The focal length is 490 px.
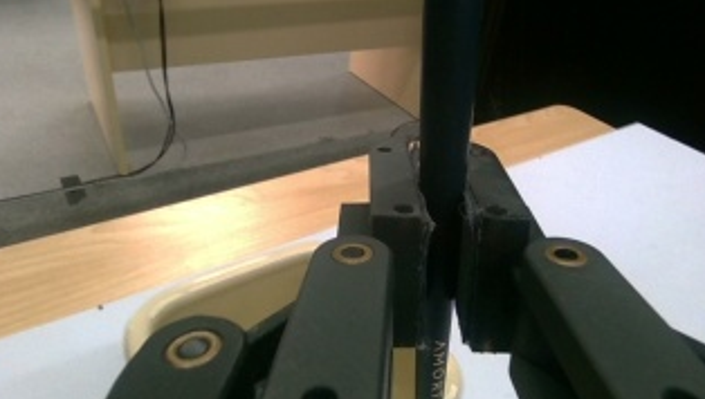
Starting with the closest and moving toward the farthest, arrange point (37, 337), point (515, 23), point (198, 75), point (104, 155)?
point (37, 337)
point (515, 23)
point (104, 155)
point (198, 75)

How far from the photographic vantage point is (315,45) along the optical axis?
1.645 meters

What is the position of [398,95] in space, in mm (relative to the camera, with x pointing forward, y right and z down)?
(2109, 204, -458)

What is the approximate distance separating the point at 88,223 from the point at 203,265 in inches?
47.27

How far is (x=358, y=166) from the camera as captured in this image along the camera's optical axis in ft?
1.547

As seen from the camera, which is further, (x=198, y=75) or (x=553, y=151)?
(x=198, y=75)

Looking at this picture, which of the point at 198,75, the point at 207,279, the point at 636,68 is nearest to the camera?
the point at 207,279

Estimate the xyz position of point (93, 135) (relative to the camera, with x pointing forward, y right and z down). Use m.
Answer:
(1.734, -0.901, -0.225)

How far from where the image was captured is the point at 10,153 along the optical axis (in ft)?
5.257

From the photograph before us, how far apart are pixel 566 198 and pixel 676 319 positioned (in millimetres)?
138

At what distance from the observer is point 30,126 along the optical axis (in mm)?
1743

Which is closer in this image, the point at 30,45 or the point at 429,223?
the point at 429,223

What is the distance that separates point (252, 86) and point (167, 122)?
1.521 feet

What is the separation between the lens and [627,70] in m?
1.092

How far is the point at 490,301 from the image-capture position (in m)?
0.082

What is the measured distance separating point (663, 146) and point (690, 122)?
0.582 metres

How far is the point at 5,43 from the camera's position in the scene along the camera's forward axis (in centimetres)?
230.8

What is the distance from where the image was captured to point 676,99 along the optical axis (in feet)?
3.256

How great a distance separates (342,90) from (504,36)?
3.037ft

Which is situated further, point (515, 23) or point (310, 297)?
point (515, 23)

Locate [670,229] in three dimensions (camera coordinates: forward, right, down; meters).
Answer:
(0.402, 0.272, 0.026)

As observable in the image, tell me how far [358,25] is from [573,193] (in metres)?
1.398

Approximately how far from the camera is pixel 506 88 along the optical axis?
1.469 metres
